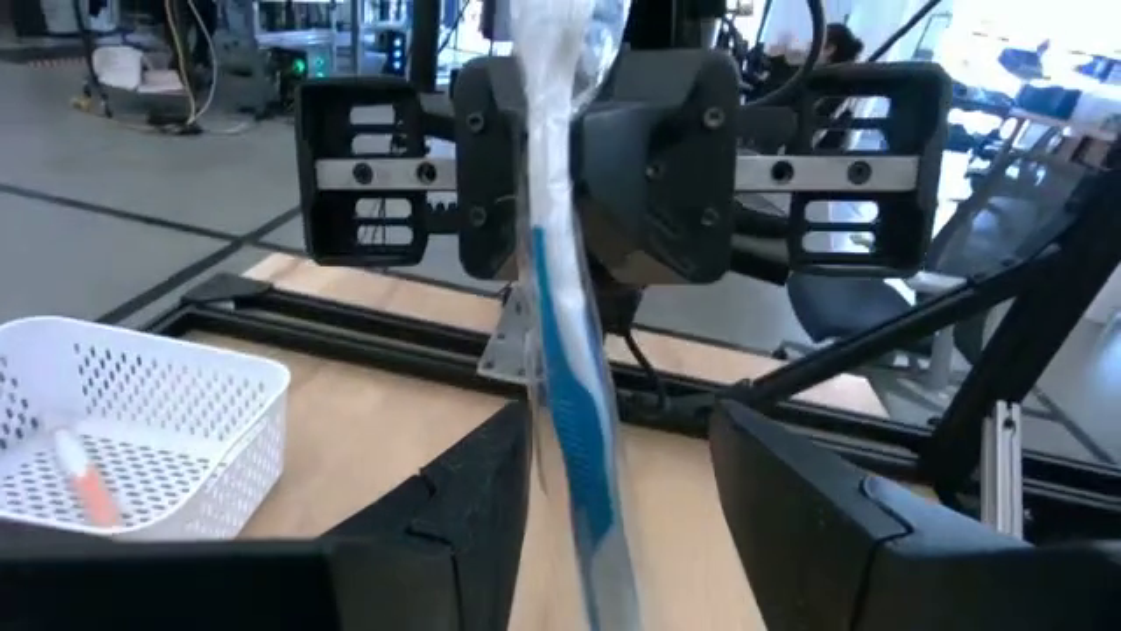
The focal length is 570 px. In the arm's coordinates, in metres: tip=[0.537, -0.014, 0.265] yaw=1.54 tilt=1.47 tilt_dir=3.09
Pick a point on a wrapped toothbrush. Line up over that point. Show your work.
Wrapped toothbrush: pixel (564, 333)
Going straight down, the gripper lands: below the picture
Gap right in the picture ≈ -0.014 m
Gap up in the picture ≈ -0.006 m (measured parallel to the ground, though from here the point appears above the landing spot)
Picture right, in the arm's axes = (cos(yaw), sin(yaw)) = (cos(1.54), sin(1.54)) = (0.031, 1.000)
Picture up, in the arm's axes = (-sin(yaw), cos(yaw)) = (-1.000, 0.031)
Move = gap right · picture right + gap up · picture up = -0.014 · (0.031, 1.000) + (-0.006) · (-1.000, 0.031) = (0.006, -0.014) m
Goal = tip + move = (0.537, -0.014) + (0.006, -0.014) = (0.543, -0.028) m
Length of the move = √(0.006² + (-0.014)²) = 0.015 m
Lined up before moving (within 0.02 m)? 0.015 < 0.02, so yes
